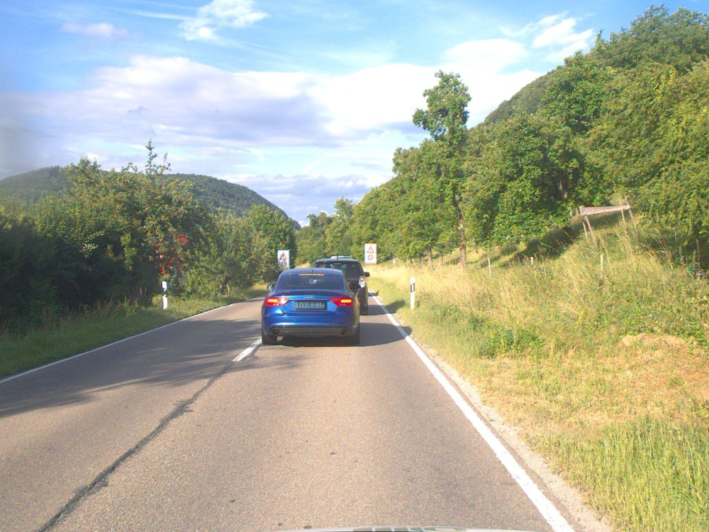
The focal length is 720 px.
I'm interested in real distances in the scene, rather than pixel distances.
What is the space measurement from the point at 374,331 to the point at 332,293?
379 cm

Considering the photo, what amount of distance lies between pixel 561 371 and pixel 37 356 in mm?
8238

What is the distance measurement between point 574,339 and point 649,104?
7.54 metres

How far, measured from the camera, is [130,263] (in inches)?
982

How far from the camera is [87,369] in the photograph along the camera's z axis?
10.7 m

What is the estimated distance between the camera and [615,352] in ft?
34.6

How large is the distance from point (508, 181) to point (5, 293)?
20.8 meters

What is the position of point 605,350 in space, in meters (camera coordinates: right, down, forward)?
(3.80, 1.22, 10.76)

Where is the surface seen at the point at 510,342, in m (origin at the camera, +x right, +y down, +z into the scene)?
(2.54, 1.19, 11.58)

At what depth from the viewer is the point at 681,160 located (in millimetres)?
16568

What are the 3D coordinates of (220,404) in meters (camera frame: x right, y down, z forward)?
(-1.45, 1.42, 7.76)

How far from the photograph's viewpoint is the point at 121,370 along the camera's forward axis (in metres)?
10.4

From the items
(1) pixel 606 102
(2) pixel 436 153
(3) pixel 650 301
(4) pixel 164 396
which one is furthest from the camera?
(2) pixel 436 153

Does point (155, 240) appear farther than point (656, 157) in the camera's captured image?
Yes

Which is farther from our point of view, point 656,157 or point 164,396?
point 656,157

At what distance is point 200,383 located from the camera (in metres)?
9.11

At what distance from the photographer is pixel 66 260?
23.6 m

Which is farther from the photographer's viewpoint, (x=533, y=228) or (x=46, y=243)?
(x=533, y=228)

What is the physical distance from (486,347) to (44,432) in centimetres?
700

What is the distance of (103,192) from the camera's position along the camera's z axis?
30.1 meters

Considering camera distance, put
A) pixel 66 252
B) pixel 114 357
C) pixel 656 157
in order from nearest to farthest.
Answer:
1. pixel 114 357
2. pixel 656 157
3. pixel 66 252

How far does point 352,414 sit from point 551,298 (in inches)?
363

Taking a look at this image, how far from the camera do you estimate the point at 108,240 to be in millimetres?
25522
